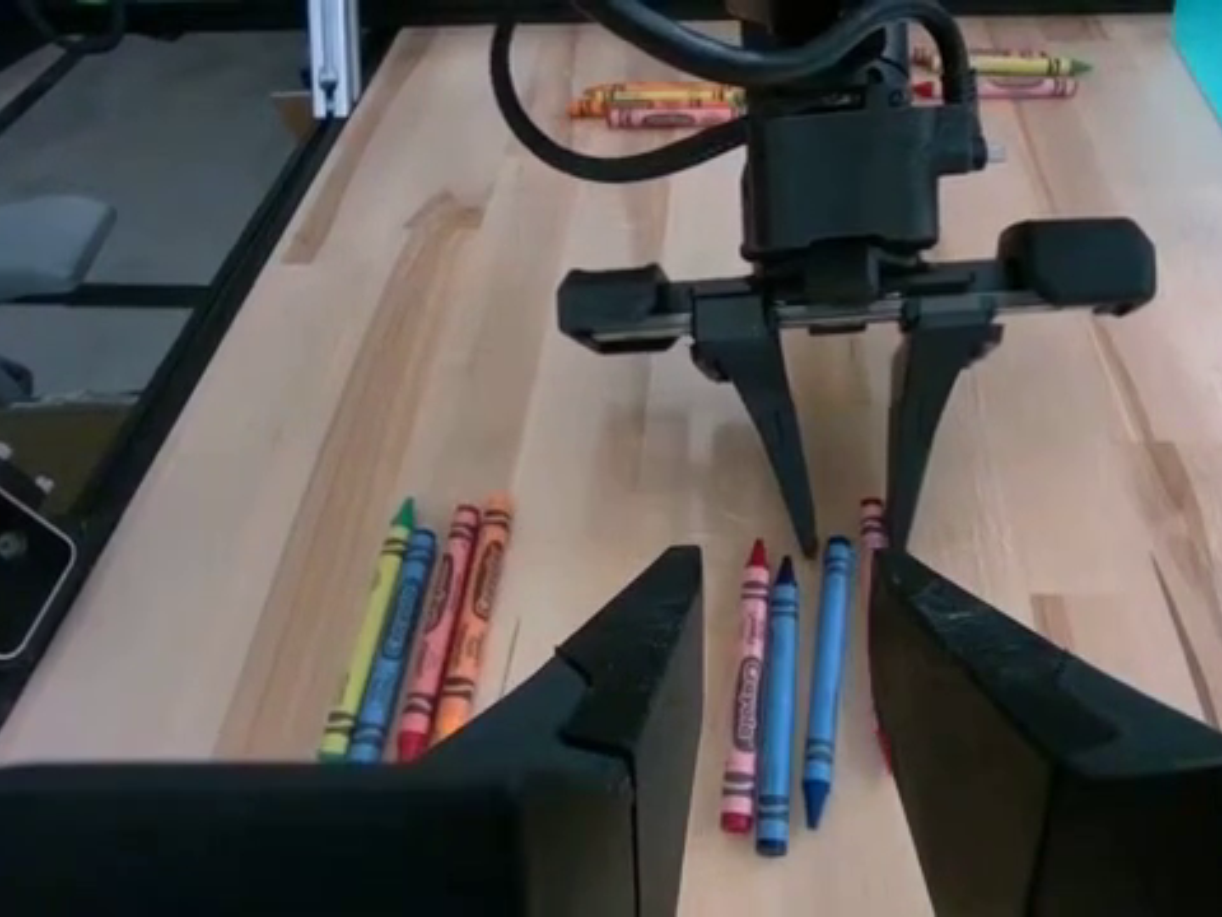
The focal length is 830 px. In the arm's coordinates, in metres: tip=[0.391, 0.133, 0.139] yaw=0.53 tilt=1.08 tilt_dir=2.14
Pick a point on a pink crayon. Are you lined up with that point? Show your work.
Pink crayon: at (754, 587)
Spot straight below the gripper: (797, 880)
Offset right in the picture ≈ -0.009 m
Offset up in the picture ≈ 0.084 m
Picture right, in the arm's axes = (cos(yaw), sin(yaw)) = (cos(0.53), sin(0.53)) = (0.863, 0.506)
Picture up, in the arm's axes = (-sin(yaw), cos(yaw)) = (-0.506, 0.863)
Move = offset right × picture right + offset up × picture up = -0.009 × (0.863, 0.506) + 0.084 × (-0.506, 0.863) = (-0.050, 0.068) m
Goal = tip + move = (0.391, 0.133) + (-0.050, 0.068) = (0.341, 0.201) m
Distance to move = √((-0.050)² + 0.068²) = 0.084 m
Lined up (within 0.02 m)? 0.084 ≥ 0.02, so no
